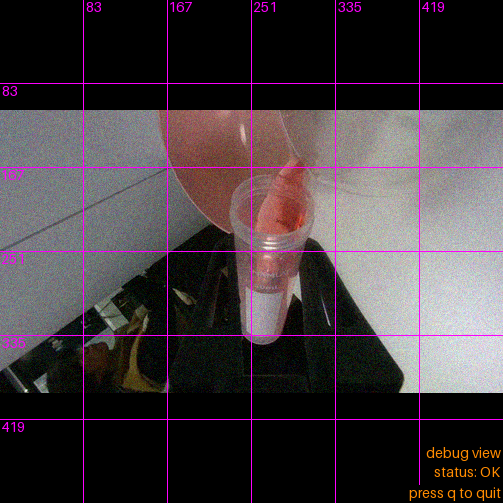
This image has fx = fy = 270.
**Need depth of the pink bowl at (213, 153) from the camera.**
The pink bowl at (213, 153) sits about 27.8 cm away.

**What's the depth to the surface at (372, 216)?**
Close to 24.6 cm.

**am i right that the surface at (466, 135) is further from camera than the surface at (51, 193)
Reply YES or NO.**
NO

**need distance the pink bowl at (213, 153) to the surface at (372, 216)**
The distance is about 16.5 cm.

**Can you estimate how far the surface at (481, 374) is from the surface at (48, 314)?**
Best guess: 62.6 cm.

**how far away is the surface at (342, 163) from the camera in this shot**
Around 23.6 cm.

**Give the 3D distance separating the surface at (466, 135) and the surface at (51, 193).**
It's about 37.5 cm.

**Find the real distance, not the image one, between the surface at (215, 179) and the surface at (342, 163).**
~12.6 cm

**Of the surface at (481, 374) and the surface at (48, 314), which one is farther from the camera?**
The surface at (48, 314).

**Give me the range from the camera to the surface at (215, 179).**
The depth is 28.4 cm.

